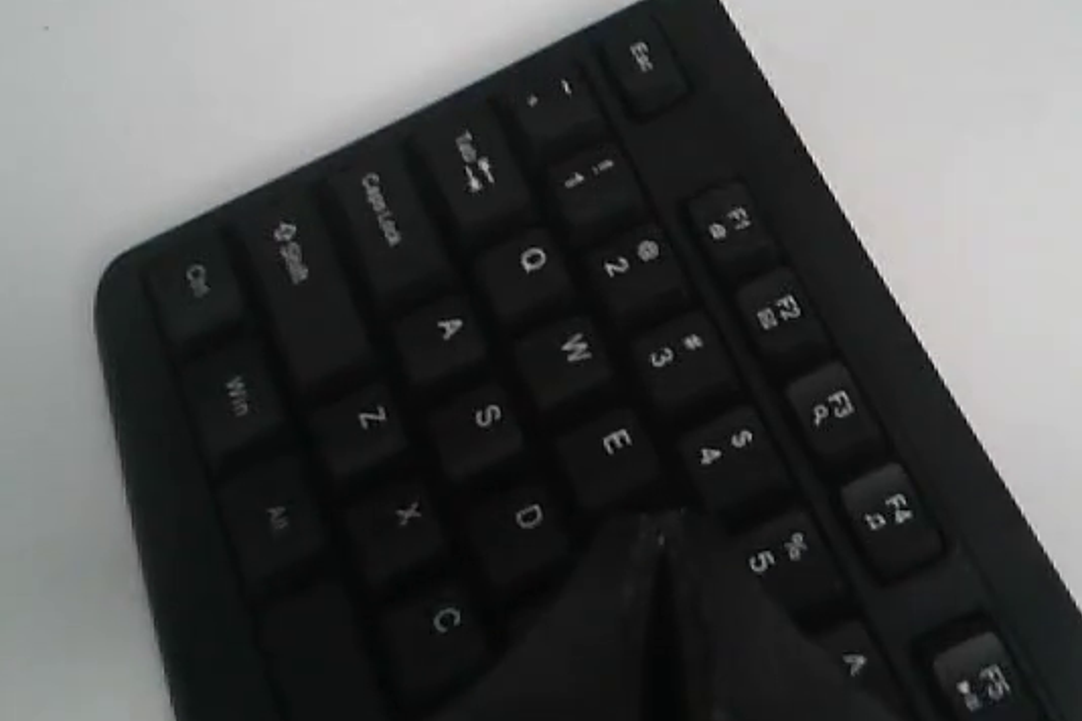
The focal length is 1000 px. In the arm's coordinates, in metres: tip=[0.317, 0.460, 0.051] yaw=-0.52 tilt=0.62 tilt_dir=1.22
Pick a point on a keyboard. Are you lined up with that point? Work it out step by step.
Keyboard: pixel (578, 296)
Spot straight below the gripper: (687, 633)
Offset right in the image ≈ -0.019 m
Offset up in the image ≈ 0.059 m
Image right, in the arm's axes = (cos(yaw), sin(yaw)) = (cos(-0.52), sin(-0.52)) = (0.868, -0.497)
Image up, in the arm's axes = (-sin(yaw), cos(yaw)) = (0.497, 0.868)
Move = offset right · image right + offset up · image up = -0.019 · (0.868, -0.497) + 0.059 · (0.497, 0.868) = (0.013, 0.061) m
New position = tip + move = (0.317, 0.460) + (0.013, 0.061) = (0.330, 0.521) m
Length of the move = √(0.013² + 0.061²) = 0.062 m
Lined up (within 0.02 m)? 0.062 ≥ 0.02, so no
